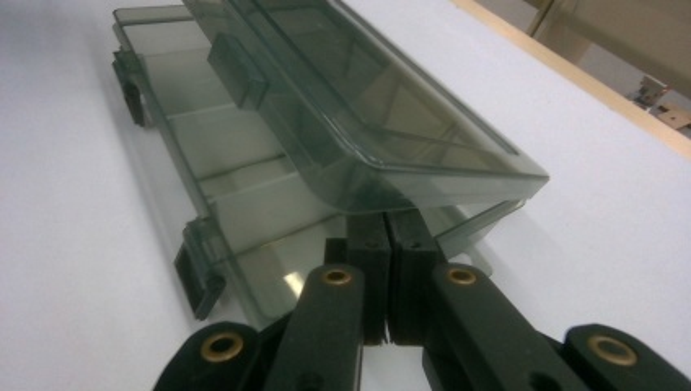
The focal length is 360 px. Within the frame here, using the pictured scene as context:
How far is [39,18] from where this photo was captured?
240 mm

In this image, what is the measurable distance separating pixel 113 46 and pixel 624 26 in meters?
1.775

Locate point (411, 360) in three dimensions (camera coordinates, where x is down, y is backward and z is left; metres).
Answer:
(0.066, -0.141, -0.027)

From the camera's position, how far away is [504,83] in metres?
0.306

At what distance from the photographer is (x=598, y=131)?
28.3 centimetres

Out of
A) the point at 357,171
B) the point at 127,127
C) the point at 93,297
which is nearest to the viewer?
the point at 357,171

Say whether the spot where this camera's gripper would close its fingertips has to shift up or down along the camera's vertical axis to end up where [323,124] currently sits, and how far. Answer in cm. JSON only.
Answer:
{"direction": "up", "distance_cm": 2.5}

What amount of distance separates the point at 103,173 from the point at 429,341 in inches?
6.69

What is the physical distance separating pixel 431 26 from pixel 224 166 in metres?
0.276

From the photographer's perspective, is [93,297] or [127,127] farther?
[127,127]

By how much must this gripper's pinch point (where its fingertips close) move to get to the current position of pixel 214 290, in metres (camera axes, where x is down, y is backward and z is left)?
(0.026, -0.010, 0.054)

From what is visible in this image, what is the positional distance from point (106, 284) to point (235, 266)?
0.210ft

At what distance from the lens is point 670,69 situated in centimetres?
132.3

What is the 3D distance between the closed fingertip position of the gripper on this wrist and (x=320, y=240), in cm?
6.1

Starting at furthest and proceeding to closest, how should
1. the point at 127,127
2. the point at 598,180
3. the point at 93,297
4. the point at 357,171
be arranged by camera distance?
the point at 598,180, the point at 127,127, the point at 93,297, the point at 357,171

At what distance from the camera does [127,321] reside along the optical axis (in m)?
0.131

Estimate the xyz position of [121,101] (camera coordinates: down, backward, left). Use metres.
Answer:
(-0.054, -0.204, 0.129)

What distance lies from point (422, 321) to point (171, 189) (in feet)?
0.463

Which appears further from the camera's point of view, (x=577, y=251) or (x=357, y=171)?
(x=577, y=251)

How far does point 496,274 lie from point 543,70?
256 millimetres

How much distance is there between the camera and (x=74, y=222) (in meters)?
0.152

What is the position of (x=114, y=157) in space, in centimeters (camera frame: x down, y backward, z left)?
(-1.9, -17.8, 11.6)

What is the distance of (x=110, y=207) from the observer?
0.159 meters

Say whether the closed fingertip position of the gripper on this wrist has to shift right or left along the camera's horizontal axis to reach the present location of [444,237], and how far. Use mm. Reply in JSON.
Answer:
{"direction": "right", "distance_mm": 24}

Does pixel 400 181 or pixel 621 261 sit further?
pixel 621 261

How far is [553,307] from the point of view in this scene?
17.0 centimetres

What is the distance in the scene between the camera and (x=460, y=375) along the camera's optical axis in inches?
2.39
